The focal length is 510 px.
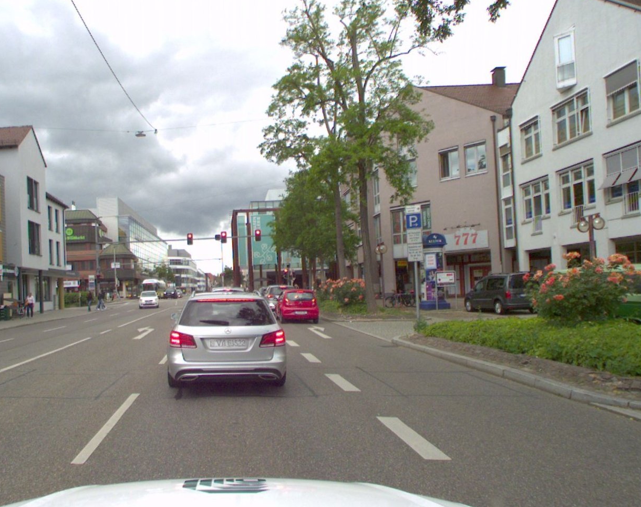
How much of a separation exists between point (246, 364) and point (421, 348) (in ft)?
21.8

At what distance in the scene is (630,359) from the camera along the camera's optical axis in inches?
324

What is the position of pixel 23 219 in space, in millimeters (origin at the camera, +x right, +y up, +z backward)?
(-20469, 2427, -31945)

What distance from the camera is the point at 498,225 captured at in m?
37.5

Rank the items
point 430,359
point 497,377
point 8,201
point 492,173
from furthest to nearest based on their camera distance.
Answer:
point 492,173, point 8,201, point 430,359, point 497,377

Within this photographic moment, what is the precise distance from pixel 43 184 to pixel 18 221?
5.86 meters

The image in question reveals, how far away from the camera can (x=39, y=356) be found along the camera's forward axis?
10.5 meters

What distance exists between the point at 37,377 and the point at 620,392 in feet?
28.3

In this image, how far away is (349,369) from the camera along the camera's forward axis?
373 inches

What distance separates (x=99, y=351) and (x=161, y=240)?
3427 cm

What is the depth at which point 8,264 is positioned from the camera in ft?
95.7

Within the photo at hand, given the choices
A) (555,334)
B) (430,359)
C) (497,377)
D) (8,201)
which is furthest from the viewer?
(8,201)

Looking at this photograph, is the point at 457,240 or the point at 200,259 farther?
the point at 200,259

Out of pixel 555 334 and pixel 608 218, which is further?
pixel 608 218

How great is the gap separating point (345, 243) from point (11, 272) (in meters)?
22.4

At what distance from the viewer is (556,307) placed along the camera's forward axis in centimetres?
1099

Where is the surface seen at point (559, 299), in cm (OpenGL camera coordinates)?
(423, -88, -1048)

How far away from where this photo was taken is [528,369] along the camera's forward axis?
8892 mm

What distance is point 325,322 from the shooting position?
22.1 meters

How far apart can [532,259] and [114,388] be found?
3593 cm

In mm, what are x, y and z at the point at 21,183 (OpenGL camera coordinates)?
(-20556, 4849, -31982)

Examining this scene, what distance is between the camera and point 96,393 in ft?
22.3

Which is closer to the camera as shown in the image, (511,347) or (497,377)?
(497,377)
